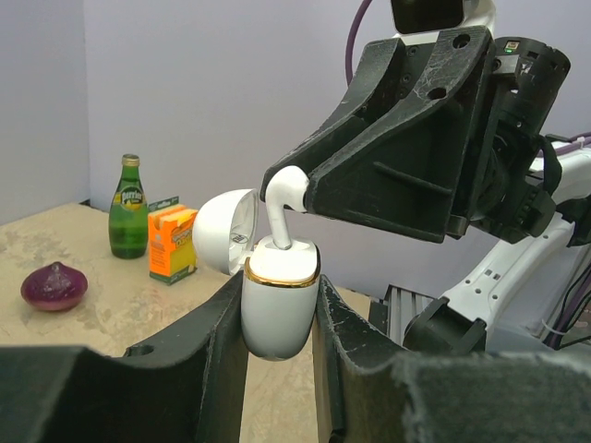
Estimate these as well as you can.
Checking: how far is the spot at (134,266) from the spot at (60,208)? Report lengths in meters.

0.291 m

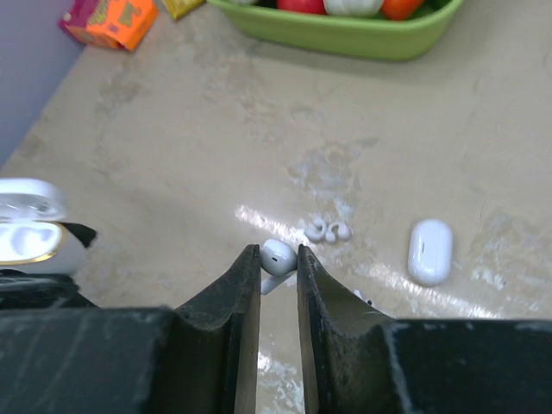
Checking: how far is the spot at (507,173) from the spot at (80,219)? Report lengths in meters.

0.556 m

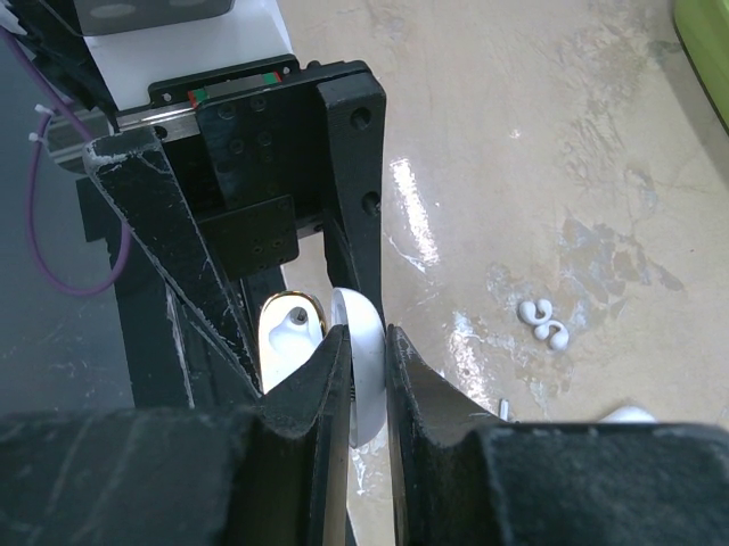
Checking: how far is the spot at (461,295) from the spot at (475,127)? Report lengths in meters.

0.166 m

